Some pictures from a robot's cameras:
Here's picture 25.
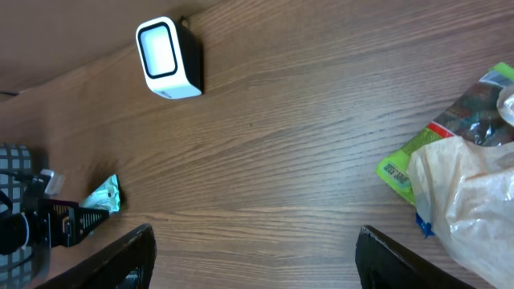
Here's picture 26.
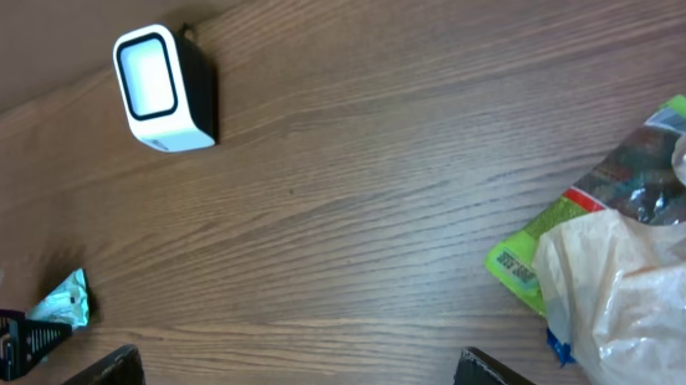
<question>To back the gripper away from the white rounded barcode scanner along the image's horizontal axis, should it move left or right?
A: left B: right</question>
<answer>B</answer>
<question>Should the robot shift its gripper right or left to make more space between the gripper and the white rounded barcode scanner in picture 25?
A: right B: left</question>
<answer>A</answer>
